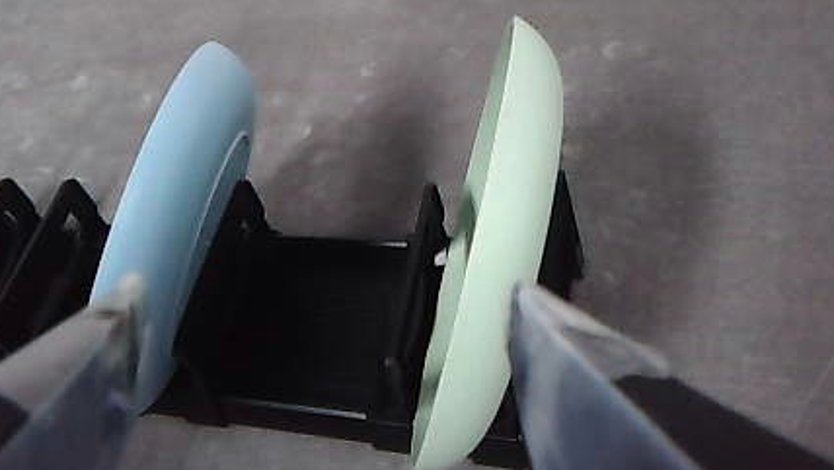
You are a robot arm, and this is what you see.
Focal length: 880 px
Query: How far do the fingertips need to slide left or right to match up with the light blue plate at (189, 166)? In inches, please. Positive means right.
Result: -2.3
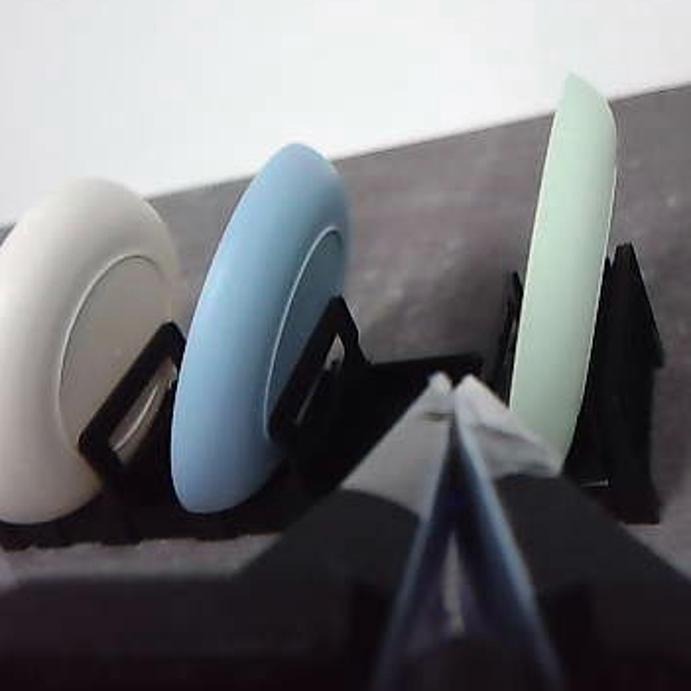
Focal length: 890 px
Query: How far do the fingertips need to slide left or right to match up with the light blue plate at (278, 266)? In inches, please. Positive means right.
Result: -3.1
